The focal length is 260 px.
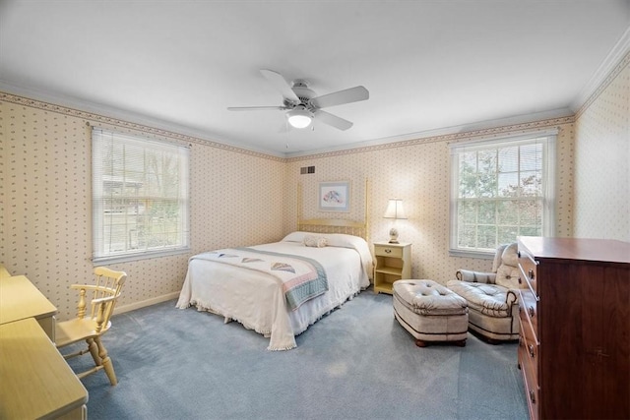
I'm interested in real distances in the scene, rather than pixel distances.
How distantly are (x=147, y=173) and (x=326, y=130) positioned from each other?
8.52ft

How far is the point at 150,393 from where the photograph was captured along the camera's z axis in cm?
185

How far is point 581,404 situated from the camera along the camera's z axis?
1171mm

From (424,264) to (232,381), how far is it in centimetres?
316

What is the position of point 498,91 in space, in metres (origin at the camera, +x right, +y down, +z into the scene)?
(1.89, -1.22, 2.67)

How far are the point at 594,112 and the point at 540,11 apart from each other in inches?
64.3

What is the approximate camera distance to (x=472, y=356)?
7.55 feet

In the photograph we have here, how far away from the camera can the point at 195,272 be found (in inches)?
133

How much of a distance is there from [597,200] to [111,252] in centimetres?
524

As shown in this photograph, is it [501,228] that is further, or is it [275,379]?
[501,228]

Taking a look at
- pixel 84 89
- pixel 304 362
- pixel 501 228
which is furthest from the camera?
pixel 501 228

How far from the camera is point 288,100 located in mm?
2463

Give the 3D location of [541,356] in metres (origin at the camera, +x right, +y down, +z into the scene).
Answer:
(1.07, 0.69, 1.22)

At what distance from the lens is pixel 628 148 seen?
6.16 ft

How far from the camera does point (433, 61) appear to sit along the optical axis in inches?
83.6

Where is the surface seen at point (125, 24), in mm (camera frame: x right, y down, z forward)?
(-1256, -1233, 1718)

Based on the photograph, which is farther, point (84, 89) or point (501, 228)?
point (501, 228)

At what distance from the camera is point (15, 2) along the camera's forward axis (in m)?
1.53

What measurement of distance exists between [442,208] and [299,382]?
3082 millimetres

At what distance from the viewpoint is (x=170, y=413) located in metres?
1.67

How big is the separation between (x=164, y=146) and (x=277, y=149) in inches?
82.0

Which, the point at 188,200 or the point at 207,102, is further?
the point at 188,200

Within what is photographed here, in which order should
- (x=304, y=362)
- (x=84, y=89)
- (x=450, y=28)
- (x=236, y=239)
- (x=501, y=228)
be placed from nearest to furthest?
1. (x=450, y=28)
2. (x=304, y=362)
3. (x=84, y=89)
4. (x=501, y=228)
5. (x=236, y=239)
